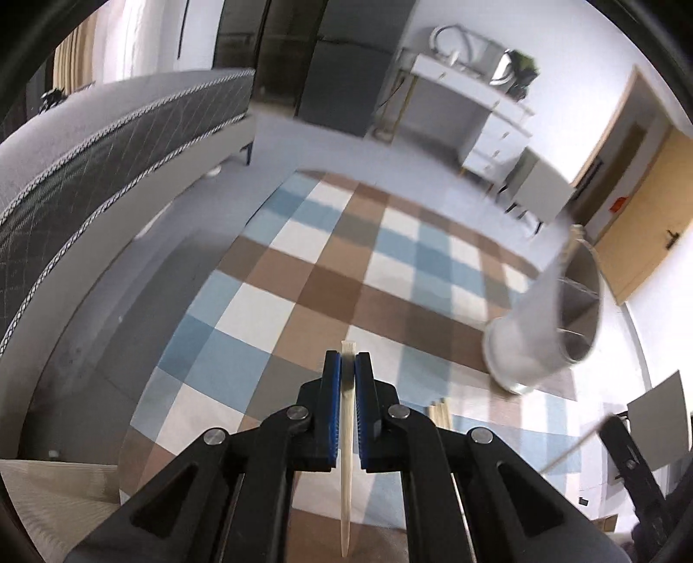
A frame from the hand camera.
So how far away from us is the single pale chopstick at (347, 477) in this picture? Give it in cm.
11.5 cm
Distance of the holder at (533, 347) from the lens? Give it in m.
0.225 m
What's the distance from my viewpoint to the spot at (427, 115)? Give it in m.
1.724 m
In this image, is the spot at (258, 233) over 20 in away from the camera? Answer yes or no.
no
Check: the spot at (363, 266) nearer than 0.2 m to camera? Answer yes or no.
no
